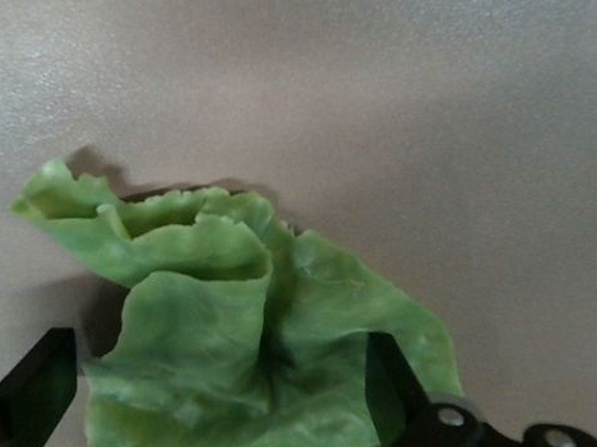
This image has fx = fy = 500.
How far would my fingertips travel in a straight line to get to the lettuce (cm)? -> About 3.2 cm straight-line.
